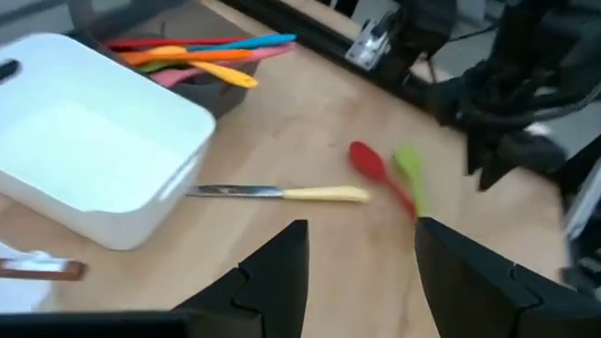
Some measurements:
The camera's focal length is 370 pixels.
farther object (point (427, 18) | point (255, 54)): Point (427, 18).
farther object (point (312, 2) | point (249, 83)): Point (312, 2).
farther object (point (22, 18) | point (132, 52)): Point (22, 18).
point (293, 38) range from camera: 16.2 inches.
point (249, 83) → point (293, 38) length: 3.3 inches.
point (255, 54) → point (22, 18) length: 70.5 inches.
direct distance point (427, 18)–point (132, 52): 16.3 inches.
